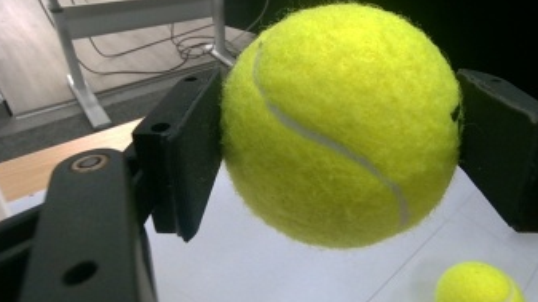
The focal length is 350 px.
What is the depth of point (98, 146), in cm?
44.8
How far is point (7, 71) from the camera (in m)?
1.73
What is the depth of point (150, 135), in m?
0.07
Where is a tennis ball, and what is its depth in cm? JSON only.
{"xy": [476, 290], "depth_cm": 25.6}
